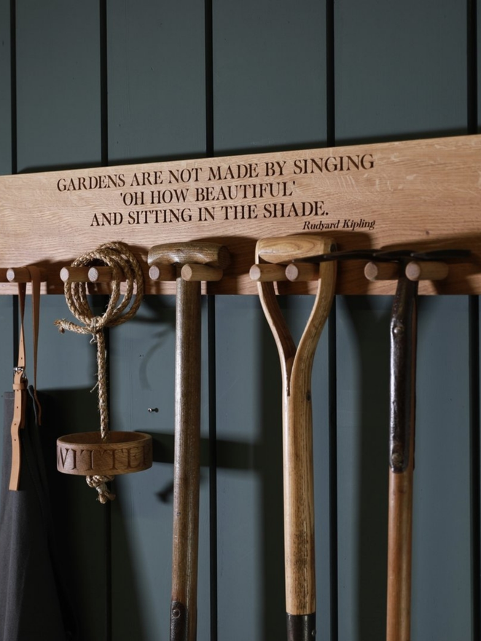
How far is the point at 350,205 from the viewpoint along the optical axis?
110 centimetres

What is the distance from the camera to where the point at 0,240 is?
132 centimetres

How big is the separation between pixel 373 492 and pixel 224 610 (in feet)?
1.03

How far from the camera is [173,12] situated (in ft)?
4.02

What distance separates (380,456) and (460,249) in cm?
33

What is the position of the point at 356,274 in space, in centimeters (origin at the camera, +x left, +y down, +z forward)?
(-16, -6, 109)

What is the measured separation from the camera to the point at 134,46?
125 centimetres

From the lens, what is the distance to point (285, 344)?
42.6 inches

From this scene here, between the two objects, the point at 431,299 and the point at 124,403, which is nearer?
the point at 431,299

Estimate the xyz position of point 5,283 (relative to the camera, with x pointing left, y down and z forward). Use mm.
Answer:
(396, -62, 1314)

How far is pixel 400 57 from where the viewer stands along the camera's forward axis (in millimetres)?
1089

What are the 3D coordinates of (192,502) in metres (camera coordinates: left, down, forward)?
(0.07, 0.27, 1.14)

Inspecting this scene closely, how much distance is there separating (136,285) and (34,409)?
0.27m

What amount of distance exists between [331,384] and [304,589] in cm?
29

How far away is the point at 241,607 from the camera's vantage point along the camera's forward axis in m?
1.21

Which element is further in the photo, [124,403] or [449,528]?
[124,403]

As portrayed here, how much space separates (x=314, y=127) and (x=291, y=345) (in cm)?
32

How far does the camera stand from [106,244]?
1.23 metres

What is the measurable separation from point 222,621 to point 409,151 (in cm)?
76

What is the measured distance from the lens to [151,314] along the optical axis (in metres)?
1.26
